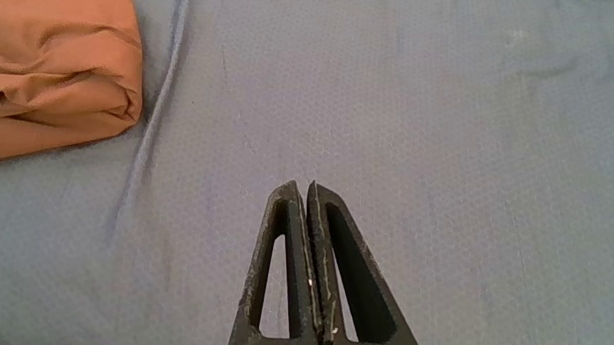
Pixel (459, 31) appears at a camera distance of 480 mm.
Seen from the camera, pixel (129, 82) lies at a depth of 398 mm.
Between pixel (526, 31) and pixel (136, 151), the more distant from the lens is pixel (526, 31).
The distance from the camera to pixel (247, 25) comes out to 478 mm.
Along the camera's viewing axis, pixel (358, 117) is 422 mm out.
From the viewpoint of this photo, pixel (80, 78) is 388 mm away.
